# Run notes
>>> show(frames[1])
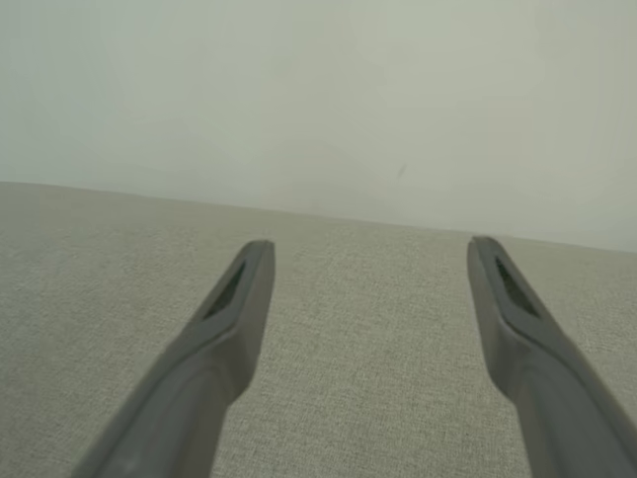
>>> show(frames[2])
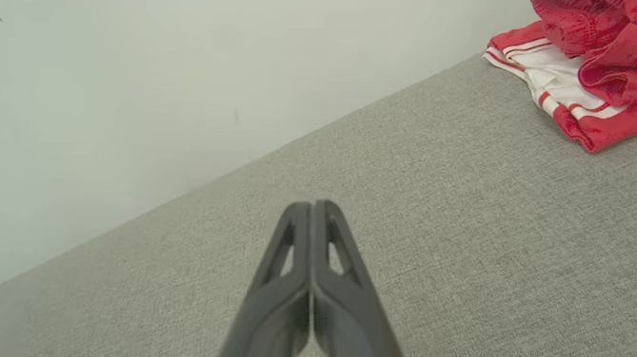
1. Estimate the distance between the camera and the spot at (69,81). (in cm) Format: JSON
{"value_cm": 62.3}
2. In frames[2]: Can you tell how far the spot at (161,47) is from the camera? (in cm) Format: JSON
{"value_cm": 60.8}
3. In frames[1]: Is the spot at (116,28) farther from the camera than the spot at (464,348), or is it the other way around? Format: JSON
{"value": "spot at (116,28)"}
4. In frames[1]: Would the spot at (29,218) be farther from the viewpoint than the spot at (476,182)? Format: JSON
{"value": false}
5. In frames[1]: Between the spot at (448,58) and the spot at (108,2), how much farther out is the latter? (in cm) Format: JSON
{"value_cm": 12.6}
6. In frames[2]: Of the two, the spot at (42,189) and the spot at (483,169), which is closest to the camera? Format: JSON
{"value": "spot at (483,169)"}
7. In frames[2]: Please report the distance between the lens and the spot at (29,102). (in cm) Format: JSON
{"value_cm": 63.3}
